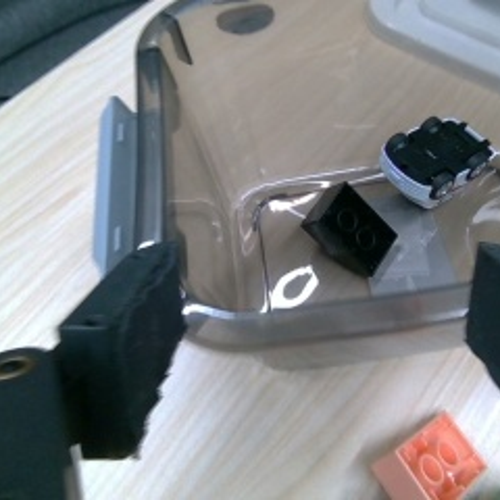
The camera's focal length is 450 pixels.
Stitching this image onto the right end of a panorama, would the orange brick at (426, 465) sit nearer the stitch line than the far edge? Answer: no
Moving the small black-and-white toy car at (438, 157) only sideways to close the gap with the black brick at (351, 226), does it go right or left? Answer: left
If the photo were flipped upside down, which of the small black-and-white toy car at (438, 157) or the orange brick at (426, 465) would end up nearer the bottom edge? Answer: the small black-and-white toy car
With sorted(objs, key=lambda o: -o.x), would the orange brick at (426, 465) appear before or after a detection at the image's centre column? Answer: before
To slide the black brick at (351, 226) to the nearest side edge of the photo, which way should it move, right or left? Answer: right
